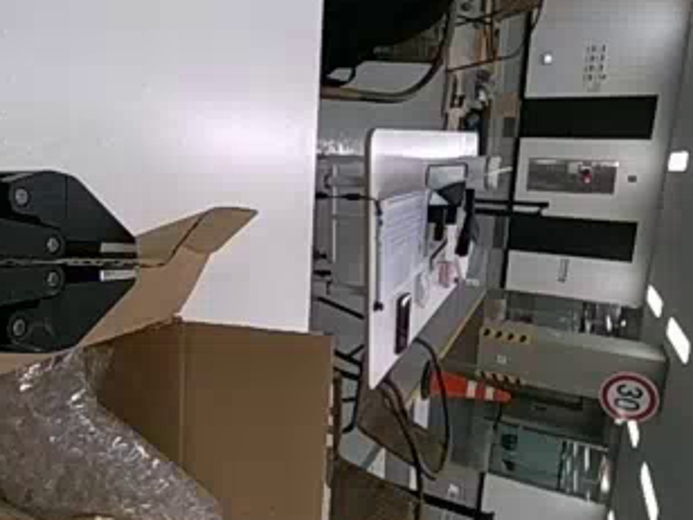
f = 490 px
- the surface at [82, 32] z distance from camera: 11.0 in.
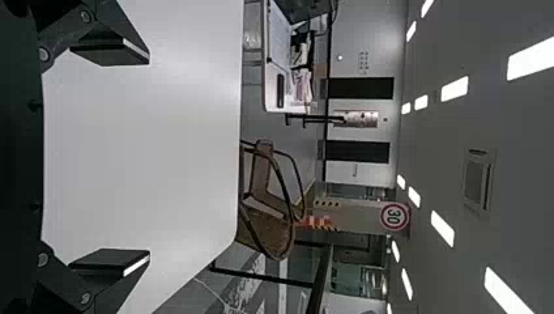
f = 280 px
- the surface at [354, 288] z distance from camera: 373.3 in.
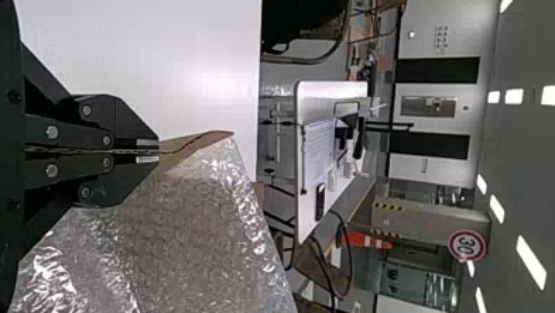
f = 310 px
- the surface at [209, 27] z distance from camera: 16.4 in.
